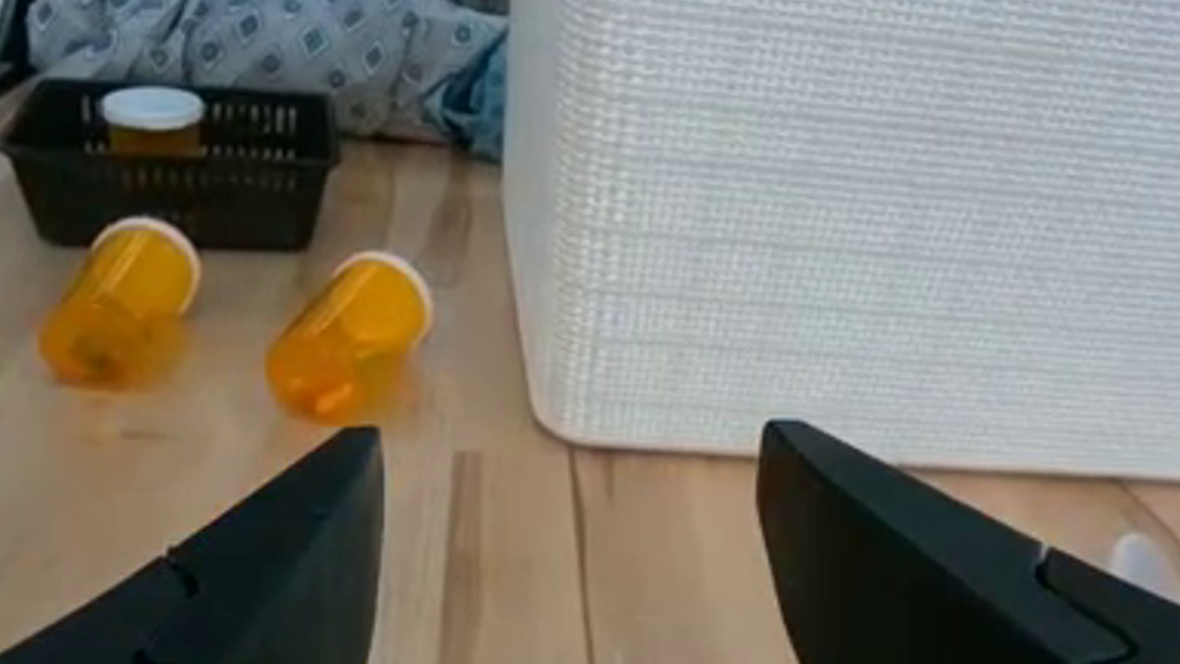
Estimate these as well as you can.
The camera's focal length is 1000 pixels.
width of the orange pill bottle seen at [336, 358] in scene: 5 centimetres
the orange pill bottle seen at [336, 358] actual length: 7 centimetres
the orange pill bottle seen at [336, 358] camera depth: 38 centimetres
